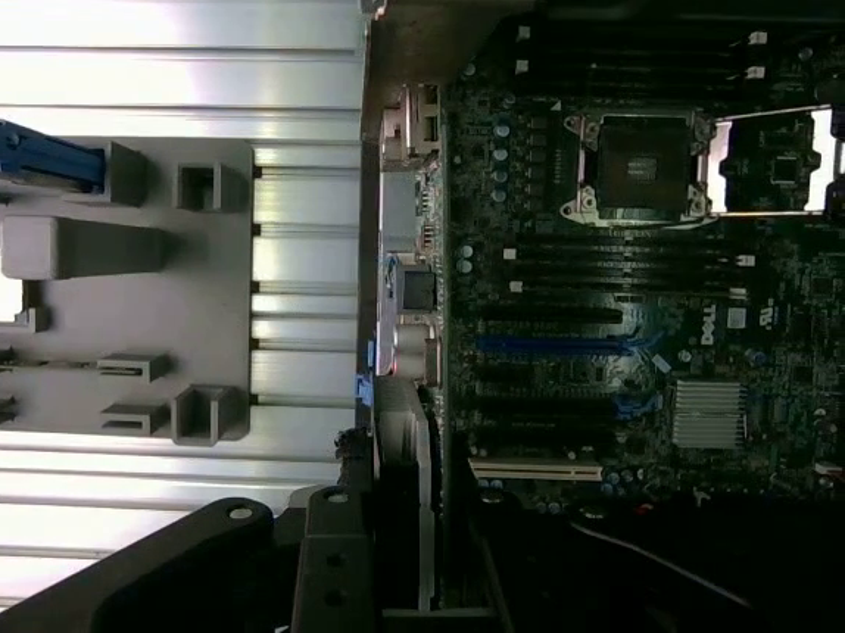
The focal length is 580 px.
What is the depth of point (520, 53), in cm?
35.8
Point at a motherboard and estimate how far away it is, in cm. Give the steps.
Pixel: (644, 327)
Opposite edges: (632, 28), (632, 498)
Apparent span = 498 − 28 = 470 px
Actual span ≈ 30.5 cm
Depth = focal length × actual span / apparent span = 580 × 30.5 / 470 = 37.6 cm
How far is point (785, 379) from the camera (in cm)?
37.7
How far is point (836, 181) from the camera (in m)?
0.318
